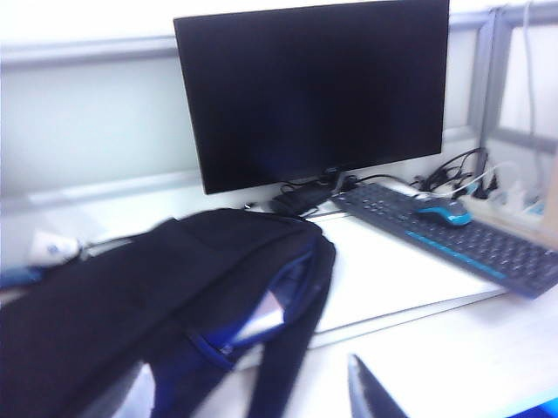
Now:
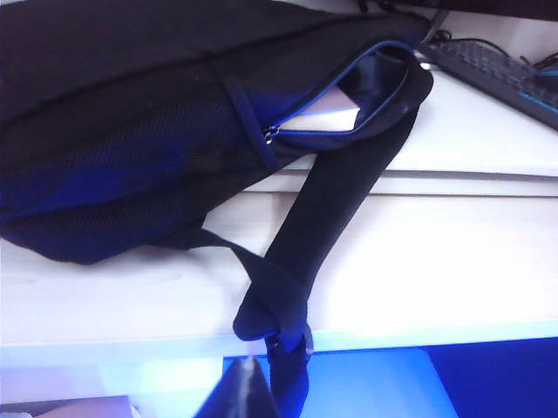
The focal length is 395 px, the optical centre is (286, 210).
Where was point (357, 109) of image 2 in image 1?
[281, 308]
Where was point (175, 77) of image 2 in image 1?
[156, 338]
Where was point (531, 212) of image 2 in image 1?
[432, 330]
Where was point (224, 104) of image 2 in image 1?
[190, 348]
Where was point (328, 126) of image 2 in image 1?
[265, 326]
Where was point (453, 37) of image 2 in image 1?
[359, 178]
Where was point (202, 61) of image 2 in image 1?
[171, 318]
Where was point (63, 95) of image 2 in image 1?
[89, 378]
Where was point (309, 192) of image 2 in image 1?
[263, 375]
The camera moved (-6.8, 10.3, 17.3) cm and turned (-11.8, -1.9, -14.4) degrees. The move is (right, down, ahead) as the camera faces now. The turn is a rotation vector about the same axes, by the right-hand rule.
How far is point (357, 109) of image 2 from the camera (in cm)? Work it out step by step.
Same point in image 1: (281, 308)
Lens distortion: small
With the camera's turn undone = (281, 308) rotated by (11.8, 1.9, 14.4) degrees = (280, 223)
Shift in y = 223 - 109 = 114 px
Pixels from centre = 223 - 210 = 13 px
Depth = (focal length * move down - pixels from centre * move ahead) / shift = (395 * 10.3 - 13 * 17.3) / 114 = (4068.5 - 224.9) / 114 = 3843.6 / 114 = 33.7 cm
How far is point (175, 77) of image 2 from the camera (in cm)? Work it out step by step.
Same point in image 1: (156, 338)
Lens distortion: small
With the camera's turn undone = (156, 338) rotated by (11.8, 1.9, 14.4) degrees = (158, 220)
Shift in y = 220 - 77 = 143 px
Pixels from centre = 220 - 210 = 10 px
Depth = (focal length * move down - pixels from centre * move ahead) / shift = (395 * 10.3 - 10 * 17.3) / 143 = (4068.5 - 173) / 143 = 3895.5 / 143 = 27.2 cm
